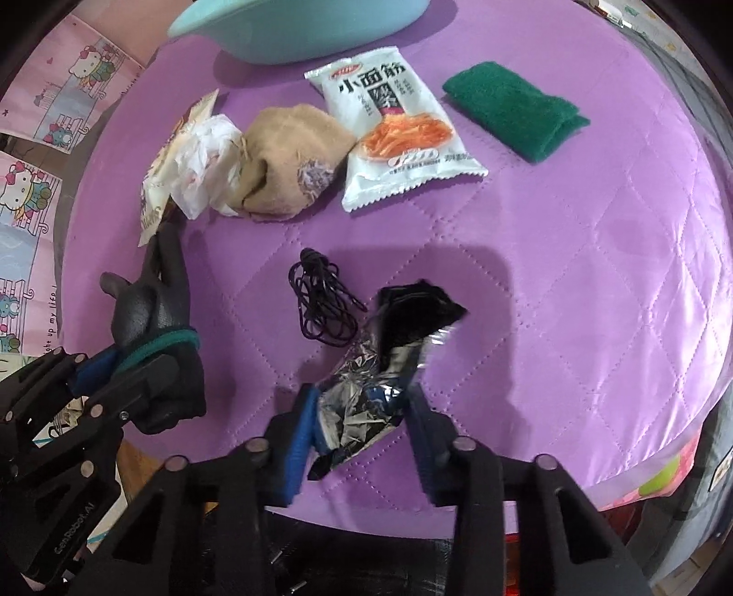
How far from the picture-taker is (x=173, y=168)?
15.4cm

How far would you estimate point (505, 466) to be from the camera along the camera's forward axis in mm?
65

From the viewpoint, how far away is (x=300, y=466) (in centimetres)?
7.3

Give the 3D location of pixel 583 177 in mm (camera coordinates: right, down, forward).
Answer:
(127, -80, 108)

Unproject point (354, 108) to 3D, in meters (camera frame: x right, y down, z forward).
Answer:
(-0.004, -0.124, 0.133)

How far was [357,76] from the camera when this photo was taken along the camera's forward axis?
0.13 metres

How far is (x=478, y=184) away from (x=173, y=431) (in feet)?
0.85

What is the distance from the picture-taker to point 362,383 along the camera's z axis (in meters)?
0.11

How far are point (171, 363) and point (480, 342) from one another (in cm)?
14.3

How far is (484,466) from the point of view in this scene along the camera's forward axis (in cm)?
6.1

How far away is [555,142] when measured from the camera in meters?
0.10

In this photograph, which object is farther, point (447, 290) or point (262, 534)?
point (447, 290)

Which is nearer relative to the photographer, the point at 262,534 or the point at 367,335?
the point at 262,534

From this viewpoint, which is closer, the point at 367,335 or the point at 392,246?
the point at 367,335

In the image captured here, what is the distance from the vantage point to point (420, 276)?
132 millimetres

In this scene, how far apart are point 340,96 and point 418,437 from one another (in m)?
0.18

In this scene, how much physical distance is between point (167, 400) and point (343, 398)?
0.08m
